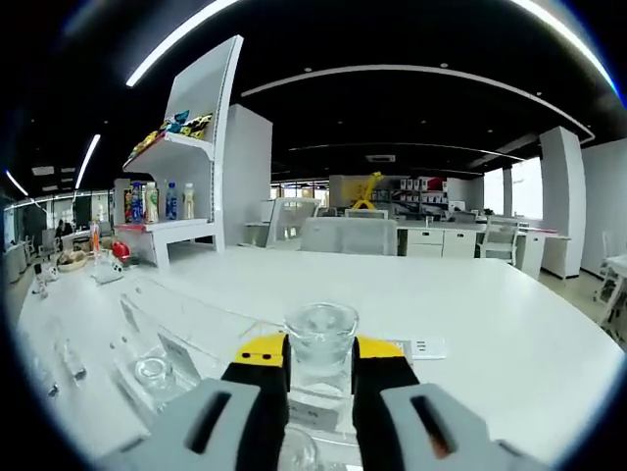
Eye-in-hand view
1. Compute the depth of the surface at column 491, row 316 in camera coordinates. Give it in m.
Close to 0.302 m.
2. Compute the depth of the surface at column 270, row 224 in camera coordinates. Give it in m.
Close to 1.272 m.
3. Compute the depth of the surface at column 214, row 264 in camera coordinates. Give it in m.
Close to 0.719 m.
